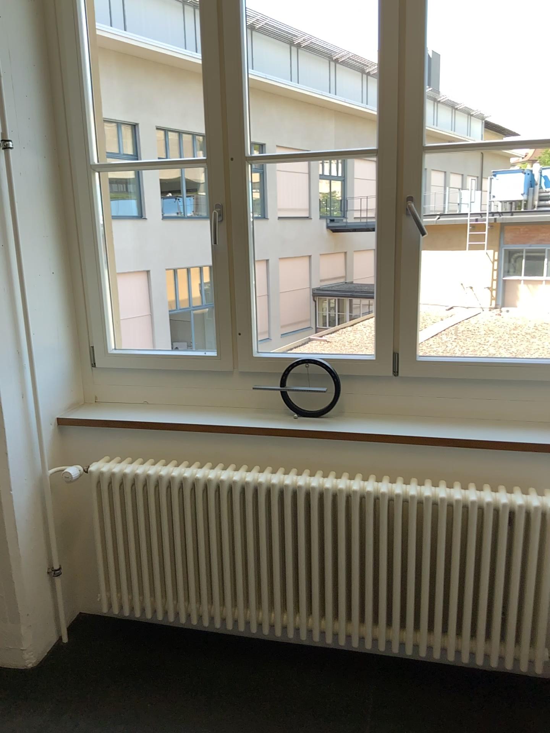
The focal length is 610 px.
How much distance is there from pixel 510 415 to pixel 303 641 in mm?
1136

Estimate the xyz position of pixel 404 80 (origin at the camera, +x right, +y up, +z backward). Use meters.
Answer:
(0.42, 0.90, -1.96)

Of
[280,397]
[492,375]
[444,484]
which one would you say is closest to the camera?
[444,484]

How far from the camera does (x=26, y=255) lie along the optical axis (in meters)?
2.09

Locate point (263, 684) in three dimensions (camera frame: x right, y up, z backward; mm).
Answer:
(-36, -1153, -2154)

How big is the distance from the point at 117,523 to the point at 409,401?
1.17 m

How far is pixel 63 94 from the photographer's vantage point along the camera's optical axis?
92.4 inches

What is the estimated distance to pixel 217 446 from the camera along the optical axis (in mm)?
2262

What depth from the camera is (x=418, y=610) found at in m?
2.11

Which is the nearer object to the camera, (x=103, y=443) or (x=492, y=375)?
(x=492, y=375)

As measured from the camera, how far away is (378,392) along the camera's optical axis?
228 centimetres

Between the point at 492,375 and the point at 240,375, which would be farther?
the point at 240,375

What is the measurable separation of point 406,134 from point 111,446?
1.57 meters

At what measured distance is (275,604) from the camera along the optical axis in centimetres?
219

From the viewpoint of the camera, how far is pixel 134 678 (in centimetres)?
219

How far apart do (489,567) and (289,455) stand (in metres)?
0.75

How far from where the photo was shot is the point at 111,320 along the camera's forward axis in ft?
8.91

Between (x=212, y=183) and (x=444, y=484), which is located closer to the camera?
(x=444, y=484)

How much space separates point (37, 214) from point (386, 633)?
191cm

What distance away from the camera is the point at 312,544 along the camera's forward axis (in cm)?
212

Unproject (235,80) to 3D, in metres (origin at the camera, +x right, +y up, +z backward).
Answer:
(-0.13, 0.97, -2.11)

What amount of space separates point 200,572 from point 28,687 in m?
0.72

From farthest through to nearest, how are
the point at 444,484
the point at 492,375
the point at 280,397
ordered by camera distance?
the point at 280,397
the point at 492,375
the point at 444,484
